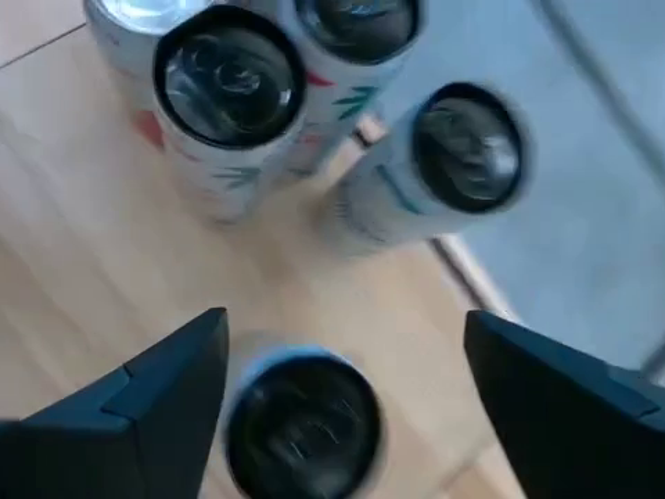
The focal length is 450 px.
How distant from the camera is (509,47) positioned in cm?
145.8

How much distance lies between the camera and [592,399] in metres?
0.067

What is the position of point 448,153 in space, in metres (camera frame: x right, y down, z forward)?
(0.045, -0.038, 0.177)

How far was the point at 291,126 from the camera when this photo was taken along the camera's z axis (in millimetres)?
165

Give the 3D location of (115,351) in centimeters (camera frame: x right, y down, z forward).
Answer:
(-15.6, 7.3, 31.7)

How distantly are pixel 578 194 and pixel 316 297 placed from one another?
1.394 metres

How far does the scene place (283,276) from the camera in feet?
1.021

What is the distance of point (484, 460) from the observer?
364mm

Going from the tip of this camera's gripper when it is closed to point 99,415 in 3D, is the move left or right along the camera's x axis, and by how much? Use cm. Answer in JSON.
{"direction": "left", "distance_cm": 3.7}

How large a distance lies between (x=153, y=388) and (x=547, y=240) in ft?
4.908

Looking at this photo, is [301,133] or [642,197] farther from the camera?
[642,197]

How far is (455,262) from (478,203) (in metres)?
0.184

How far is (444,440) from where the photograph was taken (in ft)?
1.058

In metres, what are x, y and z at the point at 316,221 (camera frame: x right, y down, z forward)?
(-0.012, -0.020, 0.322)

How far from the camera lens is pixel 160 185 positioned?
0.298 meters

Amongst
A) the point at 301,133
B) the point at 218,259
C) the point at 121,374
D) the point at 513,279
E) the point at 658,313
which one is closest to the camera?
the point at 121,374

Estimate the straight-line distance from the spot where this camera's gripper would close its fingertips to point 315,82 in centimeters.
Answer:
11.7

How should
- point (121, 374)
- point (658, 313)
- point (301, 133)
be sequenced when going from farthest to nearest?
point (658, 313) > point (301, 133) > point (121, 374)

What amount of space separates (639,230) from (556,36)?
69.7 cm

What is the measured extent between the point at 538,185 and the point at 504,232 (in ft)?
0.655

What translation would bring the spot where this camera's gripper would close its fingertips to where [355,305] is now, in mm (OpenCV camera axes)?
(9, 21, 212)

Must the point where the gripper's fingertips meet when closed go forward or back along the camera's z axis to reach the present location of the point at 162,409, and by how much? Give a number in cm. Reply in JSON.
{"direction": "back", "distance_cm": 4.4}

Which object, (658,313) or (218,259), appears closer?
(218,259)

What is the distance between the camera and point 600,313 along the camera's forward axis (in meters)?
1.409

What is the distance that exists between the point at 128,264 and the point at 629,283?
5.214 feet

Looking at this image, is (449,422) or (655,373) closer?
(449,422)

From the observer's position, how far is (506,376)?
0.088 meters
